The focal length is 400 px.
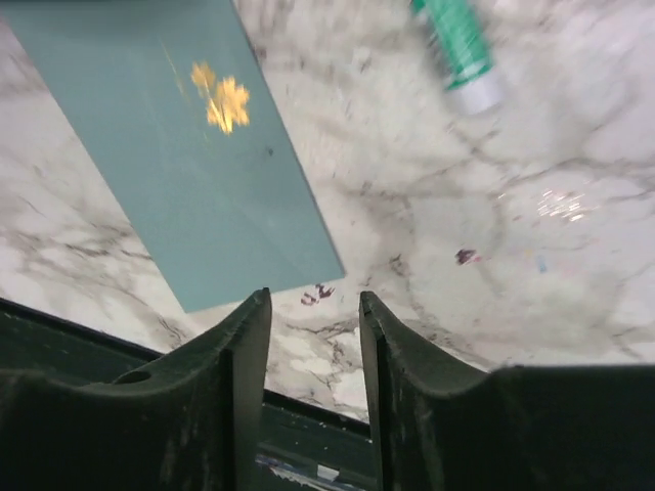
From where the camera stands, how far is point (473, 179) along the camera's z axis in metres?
0.184

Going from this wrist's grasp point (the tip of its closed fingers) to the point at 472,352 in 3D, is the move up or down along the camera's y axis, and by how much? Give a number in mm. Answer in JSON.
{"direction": "down", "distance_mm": 40}

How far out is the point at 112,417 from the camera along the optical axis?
0.046 metres

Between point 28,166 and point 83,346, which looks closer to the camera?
point 28,166

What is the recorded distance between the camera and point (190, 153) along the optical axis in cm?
20.4

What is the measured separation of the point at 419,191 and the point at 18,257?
0.877 feet

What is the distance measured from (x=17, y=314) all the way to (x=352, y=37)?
0.310 m

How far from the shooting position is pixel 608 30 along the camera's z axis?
148mm

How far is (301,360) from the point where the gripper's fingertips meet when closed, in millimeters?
122

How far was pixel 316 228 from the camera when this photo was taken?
21.1 centimetres

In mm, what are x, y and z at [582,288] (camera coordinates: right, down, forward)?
(125, 20, 197)

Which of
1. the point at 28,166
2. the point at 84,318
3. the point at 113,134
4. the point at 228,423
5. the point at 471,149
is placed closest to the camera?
the point at 228,423

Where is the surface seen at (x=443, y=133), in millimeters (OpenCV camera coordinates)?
(50, -51, 177)

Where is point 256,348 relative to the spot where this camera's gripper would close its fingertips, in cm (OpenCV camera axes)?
(-1.6, 0.9, -3.3)

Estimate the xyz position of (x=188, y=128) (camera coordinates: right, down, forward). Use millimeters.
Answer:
(-70, -60, 198)

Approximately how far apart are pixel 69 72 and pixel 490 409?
9.49 inches

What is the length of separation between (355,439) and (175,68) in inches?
10.04

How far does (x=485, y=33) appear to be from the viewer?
0.157 m

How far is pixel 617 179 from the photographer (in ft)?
0.561

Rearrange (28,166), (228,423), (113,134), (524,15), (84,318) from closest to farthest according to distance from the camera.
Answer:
(228,423) < (524,15) < (113,134) < (28,166) < (84,318)

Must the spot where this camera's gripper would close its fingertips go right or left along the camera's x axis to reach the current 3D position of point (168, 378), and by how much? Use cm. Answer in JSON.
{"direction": "left", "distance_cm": 2.4}

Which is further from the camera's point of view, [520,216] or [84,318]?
[84,318]

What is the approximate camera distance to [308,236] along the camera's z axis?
0.214 metres

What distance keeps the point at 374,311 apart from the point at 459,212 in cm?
9.5

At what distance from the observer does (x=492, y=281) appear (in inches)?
8.09

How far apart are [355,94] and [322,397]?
193mm

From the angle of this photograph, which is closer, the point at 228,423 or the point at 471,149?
the point at 228,423
